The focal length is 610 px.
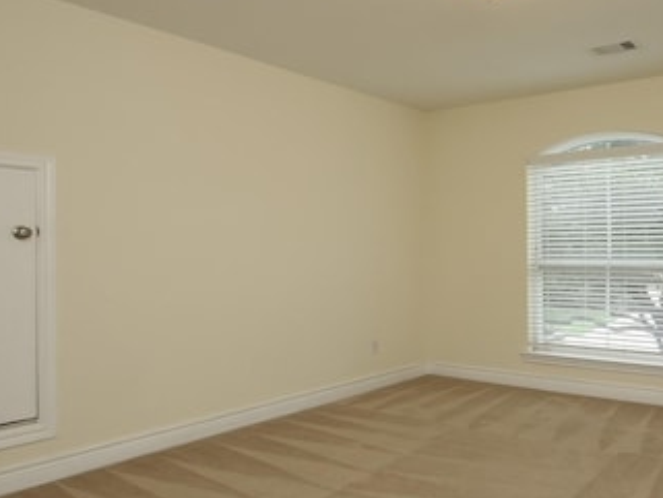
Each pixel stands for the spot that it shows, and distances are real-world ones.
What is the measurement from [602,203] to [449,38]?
2.05 meters

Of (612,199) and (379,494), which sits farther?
(612,199)

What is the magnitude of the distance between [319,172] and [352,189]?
1.32 ft

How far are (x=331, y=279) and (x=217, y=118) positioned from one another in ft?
5.20

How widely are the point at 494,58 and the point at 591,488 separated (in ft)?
9.51

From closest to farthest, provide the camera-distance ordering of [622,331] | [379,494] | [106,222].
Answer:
[379,494], [106,222], [622,331]

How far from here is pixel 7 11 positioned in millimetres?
3518

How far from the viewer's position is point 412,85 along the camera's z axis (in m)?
5.05

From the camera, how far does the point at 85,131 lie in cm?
380

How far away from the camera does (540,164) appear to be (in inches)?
204

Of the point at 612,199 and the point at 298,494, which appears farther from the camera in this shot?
the point at 612,199

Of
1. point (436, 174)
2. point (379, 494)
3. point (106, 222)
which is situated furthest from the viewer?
point (436, 174)

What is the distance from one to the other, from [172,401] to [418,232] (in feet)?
9.40

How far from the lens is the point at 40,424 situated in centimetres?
364

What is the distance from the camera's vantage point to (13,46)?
3537mm

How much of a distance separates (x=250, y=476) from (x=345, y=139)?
9.37ft

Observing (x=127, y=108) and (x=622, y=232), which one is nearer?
(x=127, y=108)

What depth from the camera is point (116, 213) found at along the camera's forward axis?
12.9 feet

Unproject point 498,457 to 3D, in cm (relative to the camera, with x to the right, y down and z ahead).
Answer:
(101, 125, 353)

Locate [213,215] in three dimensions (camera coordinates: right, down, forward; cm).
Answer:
(-76, -23, 438)

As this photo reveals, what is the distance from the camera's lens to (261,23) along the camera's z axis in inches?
151

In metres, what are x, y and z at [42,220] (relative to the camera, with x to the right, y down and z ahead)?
(-1.50, -0.16, 3.65)

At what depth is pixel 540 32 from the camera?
11.9 feet
